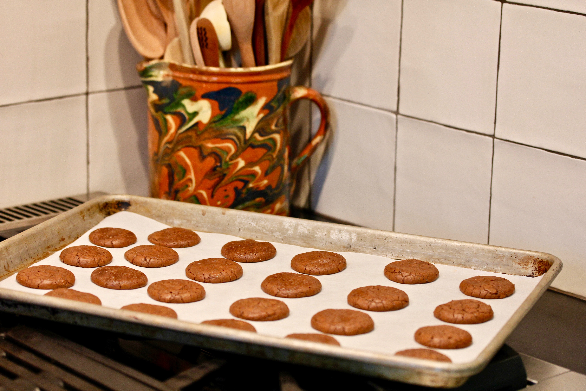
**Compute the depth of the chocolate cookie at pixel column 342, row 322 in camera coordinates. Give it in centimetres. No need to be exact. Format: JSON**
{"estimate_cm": 87}

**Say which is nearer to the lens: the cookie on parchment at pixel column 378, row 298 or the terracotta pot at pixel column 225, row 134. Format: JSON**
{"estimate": "cookie on parchment"}

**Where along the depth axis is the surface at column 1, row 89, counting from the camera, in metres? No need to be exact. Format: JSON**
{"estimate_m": 1.10}

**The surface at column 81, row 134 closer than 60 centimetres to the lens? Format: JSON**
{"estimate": false}

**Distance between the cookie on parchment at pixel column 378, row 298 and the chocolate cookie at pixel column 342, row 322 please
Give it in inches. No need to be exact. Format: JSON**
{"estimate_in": 2}

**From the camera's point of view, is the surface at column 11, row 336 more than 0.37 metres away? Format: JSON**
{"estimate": true}

